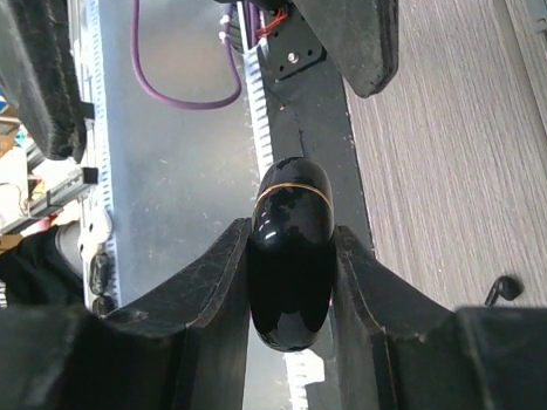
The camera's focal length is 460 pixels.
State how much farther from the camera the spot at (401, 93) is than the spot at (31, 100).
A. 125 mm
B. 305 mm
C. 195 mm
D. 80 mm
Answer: B.
